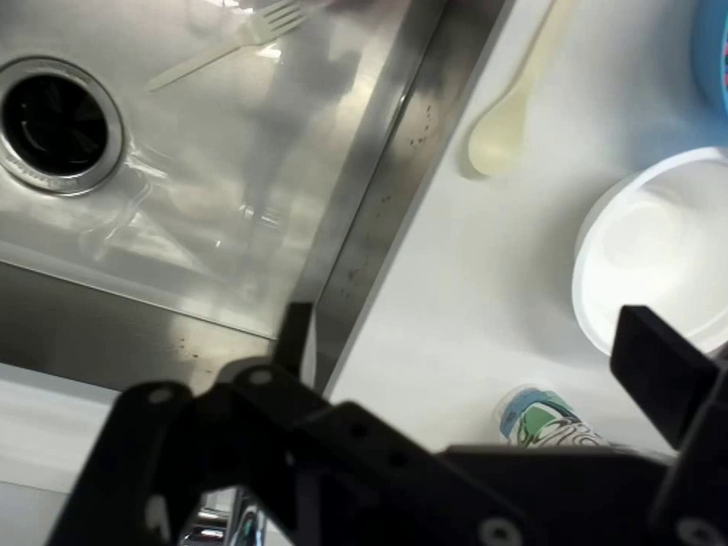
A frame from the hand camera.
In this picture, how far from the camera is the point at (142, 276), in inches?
21.7 inches.
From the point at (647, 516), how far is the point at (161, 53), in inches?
19.7 inches.
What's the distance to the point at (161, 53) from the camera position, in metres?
0.474 metres.
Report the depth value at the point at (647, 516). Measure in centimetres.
7.6 centimetres.
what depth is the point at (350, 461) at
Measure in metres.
0.084 metres.
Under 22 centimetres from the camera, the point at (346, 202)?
No.
